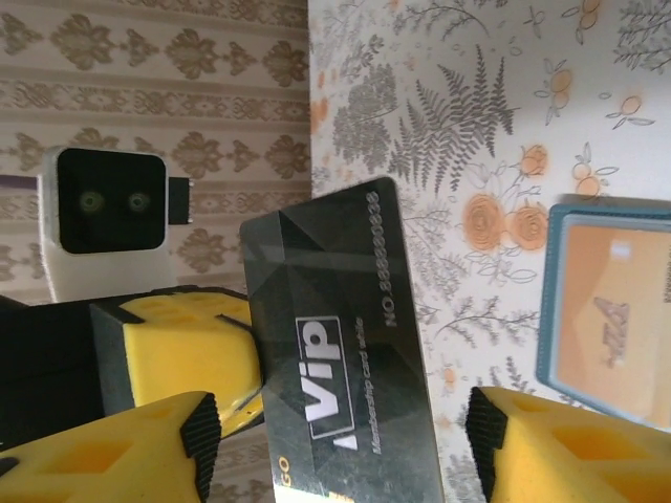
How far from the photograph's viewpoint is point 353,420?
9.1 centimetres

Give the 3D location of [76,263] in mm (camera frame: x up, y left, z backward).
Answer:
(-5, 102, -157)

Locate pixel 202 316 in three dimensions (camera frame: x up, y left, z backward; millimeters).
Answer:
(-20, 42, -127)

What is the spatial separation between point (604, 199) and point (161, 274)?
0.709 ft

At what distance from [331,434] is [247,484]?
708 mm

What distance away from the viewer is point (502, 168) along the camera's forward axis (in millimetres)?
264

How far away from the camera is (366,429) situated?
89mm

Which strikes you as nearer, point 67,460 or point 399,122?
point 67,460

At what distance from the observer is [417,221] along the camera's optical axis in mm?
358

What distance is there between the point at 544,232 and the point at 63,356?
24.2 centimetres

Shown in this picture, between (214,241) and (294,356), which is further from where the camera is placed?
(214,241)

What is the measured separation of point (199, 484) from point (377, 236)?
6.3cm

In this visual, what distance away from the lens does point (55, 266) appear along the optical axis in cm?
15.4

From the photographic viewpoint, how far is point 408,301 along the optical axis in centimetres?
8.0

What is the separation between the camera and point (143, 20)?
1.806 ft

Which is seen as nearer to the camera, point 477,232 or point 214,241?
point 477,232

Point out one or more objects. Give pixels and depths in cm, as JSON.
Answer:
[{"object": "orange card", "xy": [607, 325], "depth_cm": 19.4}, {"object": "dark vip card", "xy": [336, 315], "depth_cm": 9.2}]

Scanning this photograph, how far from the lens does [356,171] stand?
1.521 feet
